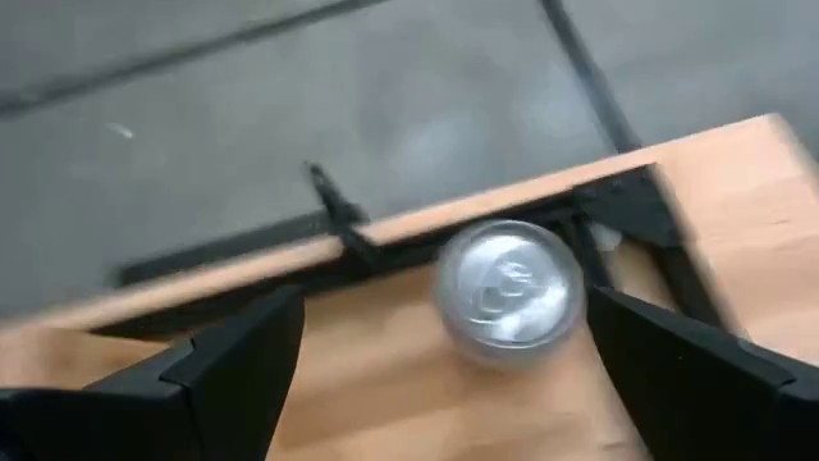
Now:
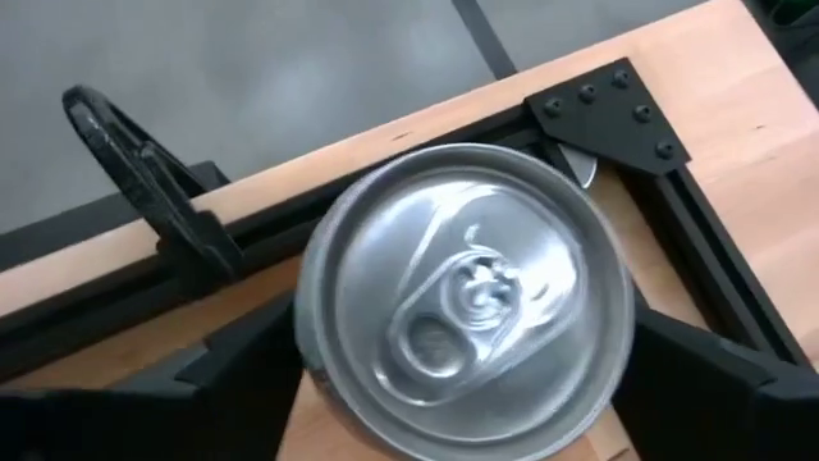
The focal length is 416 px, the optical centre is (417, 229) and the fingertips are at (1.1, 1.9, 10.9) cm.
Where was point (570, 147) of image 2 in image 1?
[600, 222]
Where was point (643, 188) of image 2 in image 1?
[658, 257]
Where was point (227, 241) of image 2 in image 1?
[378, 254]
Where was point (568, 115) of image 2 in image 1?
[601, 201]
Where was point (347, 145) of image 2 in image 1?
[453, 206]
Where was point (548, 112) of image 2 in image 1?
[586, 197]
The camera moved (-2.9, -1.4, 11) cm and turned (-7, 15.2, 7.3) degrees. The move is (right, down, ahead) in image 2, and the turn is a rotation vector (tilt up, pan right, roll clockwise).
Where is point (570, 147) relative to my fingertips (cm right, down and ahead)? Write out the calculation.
Same point in image 1: (600, 222)
Lens distortion: small
Without the rotation = (600, 222) rotated by (7, -15.2, -7.3) degrees = (476, 158)
Disparity in x = 476 - 570 = -94 px
Pixels from centre = 476 - 417 = 59 px
Depth = (focal length · move right - pixels from centre · move ahead) / disparity = (416 · (-2.9) - 59 · 11) / (-94) = (-1206.4 - 649) / (-94) = -1855.4 / (-94) = 19.7 cm
Right of the camera = (x - centre x) · depth / focal length = (570 - 417) · 19.7 / 416 = 7.2 cm
Down from the camera = (y - centre y) · depth / focal length = (147 - 229) · 19.7 / 416 = -3.9 cm
Offset = (right, down, depth) - fingertips = (7.2, -3.9, 19.7) - (1.1, 1.9, 10.9) = (6.1, -5.8, 8.8) cm
If I closed now, would that point be between the fingertips? no
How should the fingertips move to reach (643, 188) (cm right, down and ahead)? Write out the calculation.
Same point in image 1: (658, 257)
Lens distortion: small
Without the rotation = (658, 257) rotated by (7, -15.2, -7.3) degrees = (527, 185)
Disparity in x = 527 - 643 = -116 px
Pixels from centre = 527 - 417 = 110 px
Depth = (focal length · move right - pixels from centre · move ahead) / disparity = (416 · (-2.9) - 110 · 11) / (-116) = (-1206.4 - 1210) / (-116) = -2416.4 / (-116) = 20.8 cm
Right of the camera = (x - centre x) · depth / focal length = (643 - 417) · 20.8 / 416 = 11.3 cm
Down from the camera = (y - centre y) · depth / focal length = (188 - 229) · 20.8 / 416 = -2.1 cm
Offset = (right, down, depth) - fingertips = (11.3, -2.1, 20.8) - (1.1, 1.9, 10.9) = (10.2, -4.0, 9.9) cm
If I closed now, would that point be between the fingertips? no
